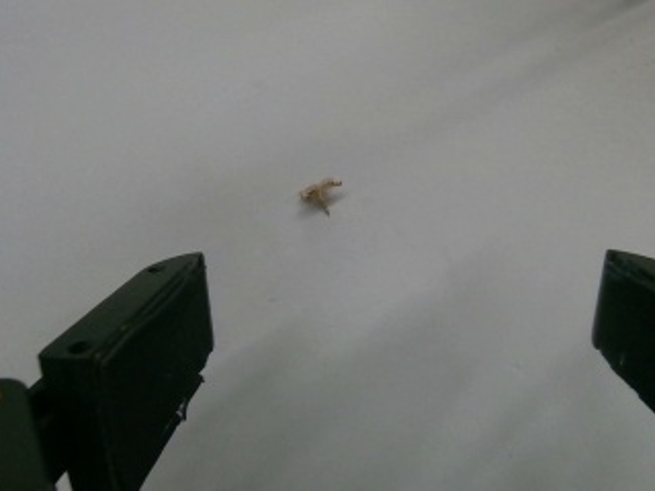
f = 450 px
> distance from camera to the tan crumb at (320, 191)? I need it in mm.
154 millimetres.
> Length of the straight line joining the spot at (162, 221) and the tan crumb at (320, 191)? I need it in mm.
Somewhere around 53 millimetres.
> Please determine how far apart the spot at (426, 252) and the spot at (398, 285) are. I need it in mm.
The distance is about 16 millimetres.
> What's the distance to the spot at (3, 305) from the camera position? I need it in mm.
I'd estimate 134 millimetres.
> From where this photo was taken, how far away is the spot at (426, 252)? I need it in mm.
Roughly 143 millimetres from the viewpoint.
